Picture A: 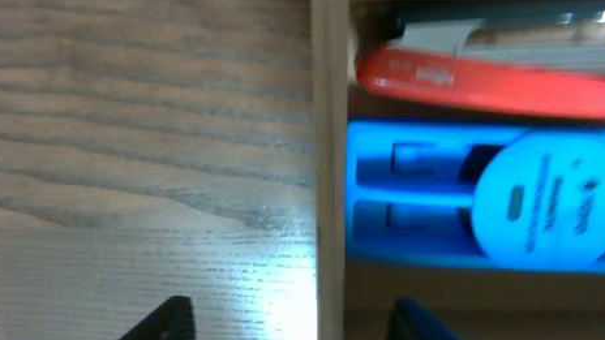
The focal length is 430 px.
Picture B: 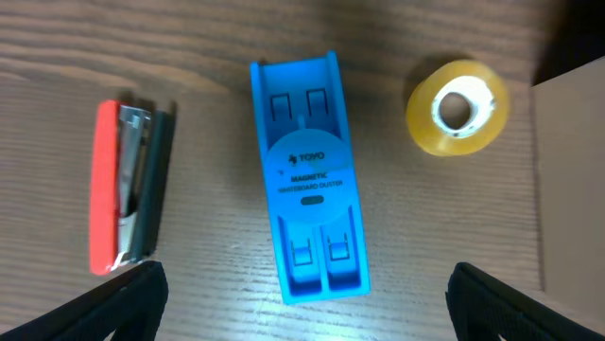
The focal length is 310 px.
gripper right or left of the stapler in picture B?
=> Right.
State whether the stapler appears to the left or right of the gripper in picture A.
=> Right.
